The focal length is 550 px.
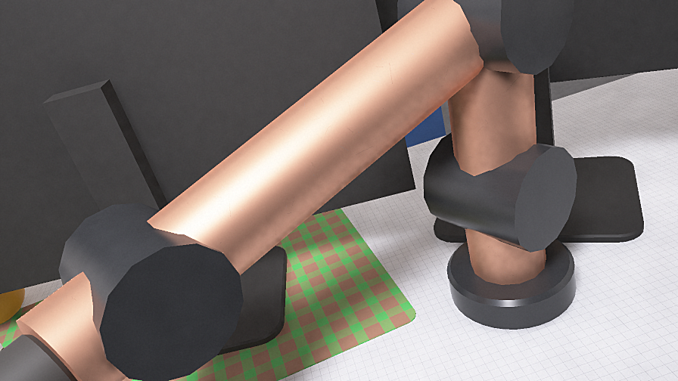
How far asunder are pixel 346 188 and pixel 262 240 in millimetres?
222

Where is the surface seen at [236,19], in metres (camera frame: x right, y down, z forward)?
(-0.090, -0.151, 0.485)

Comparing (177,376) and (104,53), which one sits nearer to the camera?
(177,376)

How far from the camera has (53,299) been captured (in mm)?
320

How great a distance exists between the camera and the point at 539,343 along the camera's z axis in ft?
1.56

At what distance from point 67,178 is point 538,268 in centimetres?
46.1

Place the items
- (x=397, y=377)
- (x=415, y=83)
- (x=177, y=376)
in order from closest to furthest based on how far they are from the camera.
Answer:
1. (x=177, y=376)
2. (x=415, y=83)
3. (x=397, y=377)

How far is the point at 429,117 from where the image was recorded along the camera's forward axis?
2.02m

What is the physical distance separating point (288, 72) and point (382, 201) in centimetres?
29.0

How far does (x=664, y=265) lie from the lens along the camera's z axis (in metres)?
0.52

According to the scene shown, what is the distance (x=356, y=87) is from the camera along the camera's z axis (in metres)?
0.37

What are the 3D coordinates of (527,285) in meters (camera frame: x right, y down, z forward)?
(0.168, 0.085, 0.490)

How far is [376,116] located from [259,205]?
9.8cm

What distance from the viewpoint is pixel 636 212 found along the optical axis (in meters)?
0.58

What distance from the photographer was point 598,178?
2.131 feet

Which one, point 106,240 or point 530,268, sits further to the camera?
point 530,268

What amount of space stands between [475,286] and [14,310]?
58.7 cm

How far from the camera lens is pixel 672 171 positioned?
2.099 feet

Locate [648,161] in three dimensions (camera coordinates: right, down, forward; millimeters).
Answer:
(378, -36, 670)

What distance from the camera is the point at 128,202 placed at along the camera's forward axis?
1.751 ft

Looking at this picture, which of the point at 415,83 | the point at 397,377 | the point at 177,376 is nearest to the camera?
the point at 177,376

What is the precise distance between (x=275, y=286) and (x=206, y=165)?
0.16 metres
